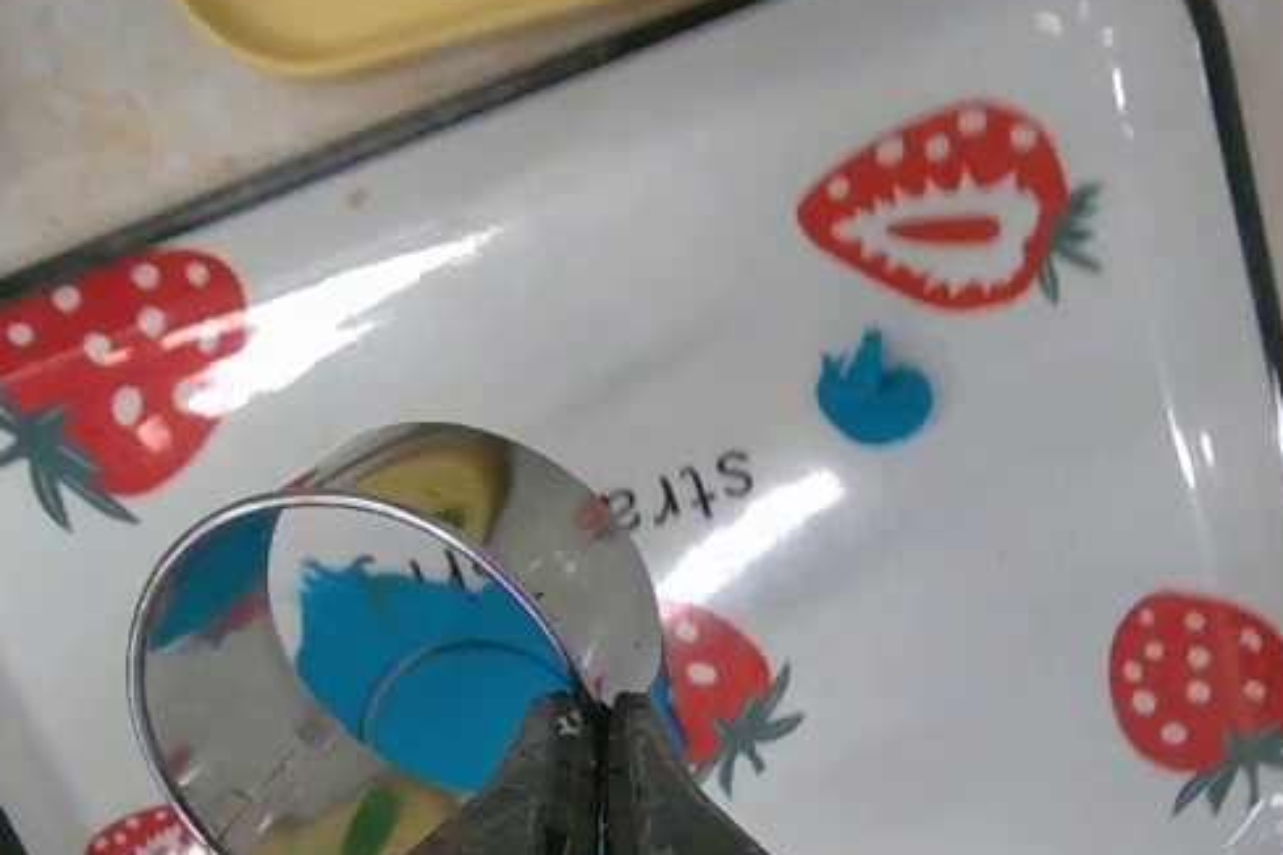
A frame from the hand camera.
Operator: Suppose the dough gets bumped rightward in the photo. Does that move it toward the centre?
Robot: yes
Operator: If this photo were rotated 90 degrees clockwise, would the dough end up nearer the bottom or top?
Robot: top
